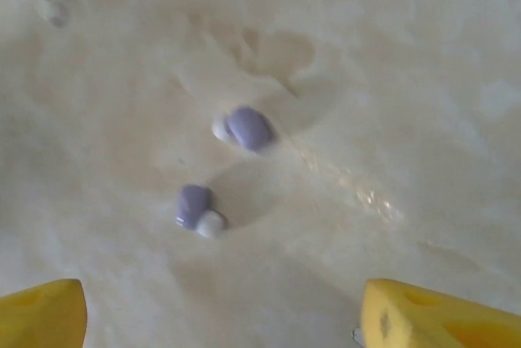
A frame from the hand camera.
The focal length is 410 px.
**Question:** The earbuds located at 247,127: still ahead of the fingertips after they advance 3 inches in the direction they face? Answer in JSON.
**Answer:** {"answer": true}

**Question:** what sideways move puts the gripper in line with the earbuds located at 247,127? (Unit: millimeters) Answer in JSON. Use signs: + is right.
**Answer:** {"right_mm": 12}

